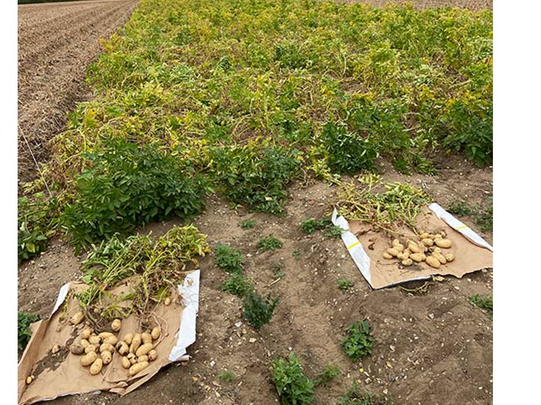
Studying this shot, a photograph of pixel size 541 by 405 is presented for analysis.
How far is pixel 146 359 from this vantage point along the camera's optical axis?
2.63 m

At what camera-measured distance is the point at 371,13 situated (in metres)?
11.0

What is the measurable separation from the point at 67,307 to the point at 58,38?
11134 millimetres

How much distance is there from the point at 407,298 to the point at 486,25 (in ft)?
25.8

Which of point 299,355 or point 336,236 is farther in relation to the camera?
point 336,236

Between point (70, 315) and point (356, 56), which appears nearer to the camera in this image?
point (70, 315)

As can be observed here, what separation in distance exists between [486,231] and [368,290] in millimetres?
1318

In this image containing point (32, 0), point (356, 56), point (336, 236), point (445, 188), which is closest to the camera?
point (336, 236)

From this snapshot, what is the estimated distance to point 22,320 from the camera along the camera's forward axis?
9.76ft

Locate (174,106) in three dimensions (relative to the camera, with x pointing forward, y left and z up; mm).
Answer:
(6167, 1312, 1307)

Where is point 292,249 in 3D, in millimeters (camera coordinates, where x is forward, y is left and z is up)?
(3737, -179, -386)

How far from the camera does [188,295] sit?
3.08 m

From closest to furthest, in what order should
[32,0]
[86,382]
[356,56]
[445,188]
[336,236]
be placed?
[86,382] → [336,236] → [445,188] → [356,56] → [32,0]

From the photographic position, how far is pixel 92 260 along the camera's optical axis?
344 cm

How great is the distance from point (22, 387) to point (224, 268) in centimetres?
149

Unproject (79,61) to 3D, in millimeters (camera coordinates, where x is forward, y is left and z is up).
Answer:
(9388, 3981, 2938)

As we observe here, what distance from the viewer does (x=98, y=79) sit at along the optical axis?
726 centimetres

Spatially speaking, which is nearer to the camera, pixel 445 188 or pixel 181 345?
pixel 181 345

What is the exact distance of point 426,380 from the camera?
8.66ft

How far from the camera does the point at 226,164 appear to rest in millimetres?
4414

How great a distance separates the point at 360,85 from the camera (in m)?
6.80

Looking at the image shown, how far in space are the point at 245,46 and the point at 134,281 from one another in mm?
6380

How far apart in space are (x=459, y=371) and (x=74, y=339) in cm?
234
